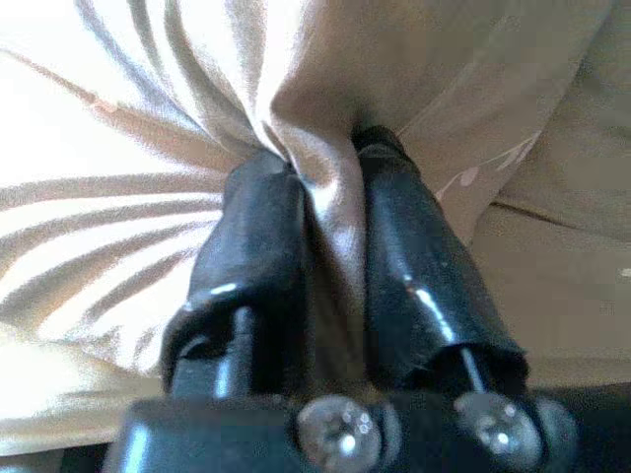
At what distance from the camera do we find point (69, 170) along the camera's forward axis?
0.092 metres

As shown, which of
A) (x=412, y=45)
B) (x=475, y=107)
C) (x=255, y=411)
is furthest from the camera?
(x=475, y=107)

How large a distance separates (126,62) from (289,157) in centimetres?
4.6

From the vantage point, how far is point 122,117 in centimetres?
8.9

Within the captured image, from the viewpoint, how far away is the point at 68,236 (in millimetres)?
91

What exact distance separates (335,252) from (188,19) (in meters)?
0.052

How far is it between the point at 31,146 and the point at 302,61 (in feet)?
0.233

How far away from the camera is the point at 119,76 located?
0.087m

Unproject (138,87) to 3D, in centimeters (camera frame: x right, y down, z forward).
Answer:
(-3.8, -3.1, 8.6)

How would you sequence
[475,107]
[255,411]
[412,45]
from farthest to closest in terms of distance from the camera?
[475,107]
[412,45]
[255,411]

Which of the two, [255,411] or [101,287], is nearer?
[255,411]

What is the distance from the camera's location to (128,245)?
0.294ft

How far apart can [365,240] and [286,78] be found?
2.9 cm

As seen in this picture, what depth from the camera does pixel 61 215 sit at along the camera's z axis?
0.300 feet

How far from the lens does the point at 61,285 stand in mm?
91

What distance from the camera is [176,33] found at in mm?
77

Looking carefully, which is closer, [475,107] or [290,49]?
[290,49]

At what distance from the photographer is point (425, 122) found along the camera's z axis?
3.79 inches

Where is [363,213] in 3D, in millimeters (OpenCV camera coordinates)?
(8, -3, 63)

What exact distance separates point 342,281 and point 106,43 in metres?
0.072

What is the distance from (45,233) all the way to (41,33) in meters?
0.044

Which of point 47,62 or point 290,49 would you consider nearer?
point 290,49

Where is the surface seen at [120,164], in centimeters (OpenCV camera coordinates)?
(-4.4, -1.5, 9.0)
